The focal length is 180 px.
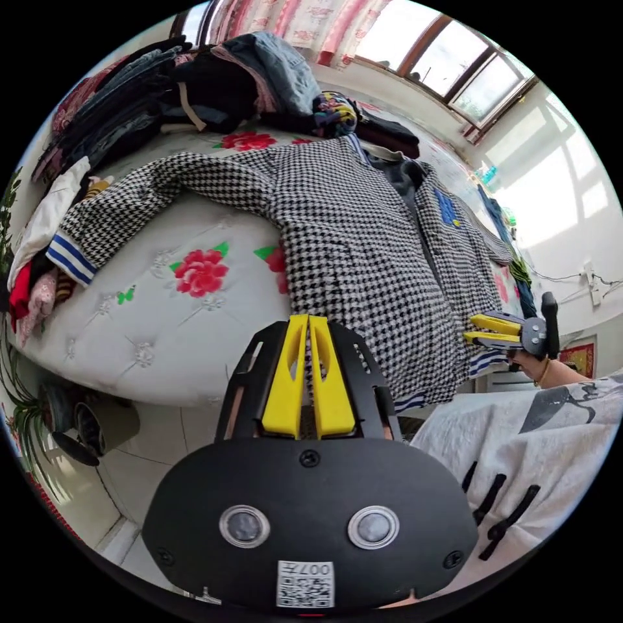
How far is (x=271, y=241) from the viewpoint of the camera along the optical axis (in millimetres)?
262

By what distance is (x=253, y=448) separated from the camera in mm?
47

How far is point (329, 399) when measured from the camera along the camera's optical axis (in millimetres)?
70

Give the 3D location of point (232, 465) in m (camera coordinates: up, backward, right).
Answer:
(-0.046, -0.041, -0.026)

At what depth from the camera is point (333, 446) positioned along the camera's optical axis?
0.049m

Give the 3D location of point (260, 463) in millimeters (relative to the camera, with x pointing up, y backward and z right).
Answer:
(-45, -43, -17)

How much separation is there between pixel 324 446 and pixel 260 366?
0.047m

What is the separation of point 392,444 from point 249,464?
46mm

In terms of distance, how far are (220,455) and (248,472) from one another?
0.011 m

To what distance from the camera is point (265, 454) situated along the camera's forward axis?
4.6 centimetres

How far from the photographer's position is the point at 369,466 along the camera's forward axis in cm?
4.3

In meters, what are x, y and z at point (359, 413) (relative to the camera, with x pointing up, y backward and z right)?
(-0.038, -0.065, 0.017)

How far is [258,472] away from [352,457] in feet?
0.095

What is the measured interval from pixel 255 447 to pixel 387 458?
4.2 cm

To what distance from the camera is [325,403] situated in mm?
69

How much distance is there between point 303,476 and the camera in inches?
1.61

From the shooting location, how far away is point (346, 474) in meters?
0.041
